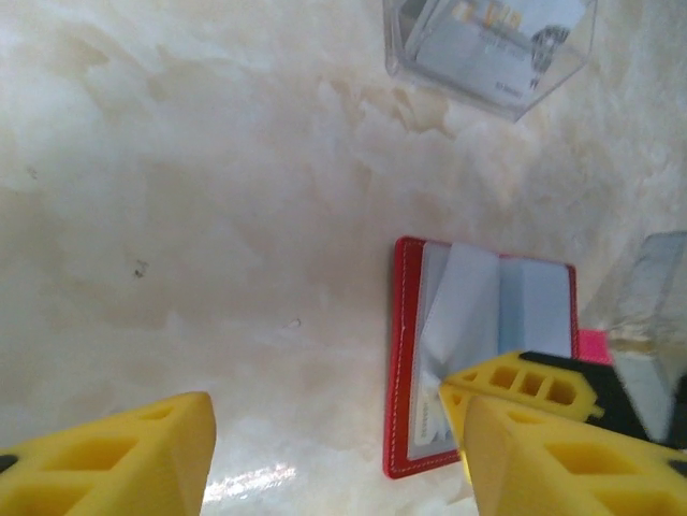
The estimated depth of point (593, 252) from the camera is 12.0 inches.
The estimated depth of point (394, 49) from the camera is 7.9 inches.
The estimated depth of point (151, 197) from the camera is 5.3 inches.
The estimated depth of point (612, 378) from the camera is 5.7 inches.
The estimated depth of point (639, 128) from the camera is 14.8 inches.
